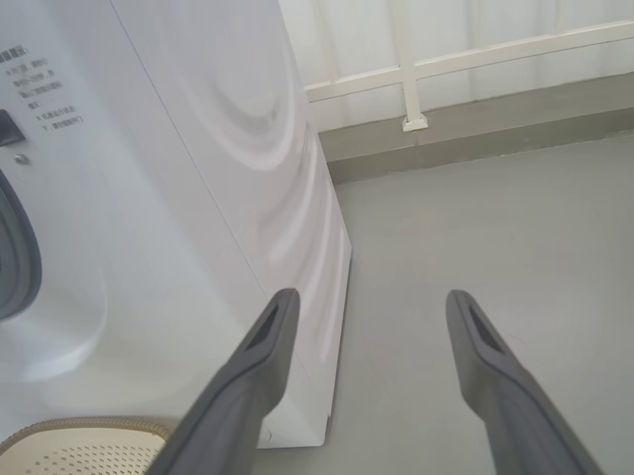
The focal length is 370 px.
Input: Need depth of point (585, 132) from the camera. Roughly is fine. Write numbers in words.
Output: nine hundred forty-eight millimetres
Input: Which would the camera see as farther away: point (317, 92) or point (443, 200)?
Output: point (317, 92)
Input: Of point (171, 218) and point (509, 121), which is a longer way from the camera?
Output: point (509, 121)
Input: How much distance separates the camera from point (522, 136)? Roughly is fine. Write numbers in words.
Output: nine hundred eighty-nine millimetres
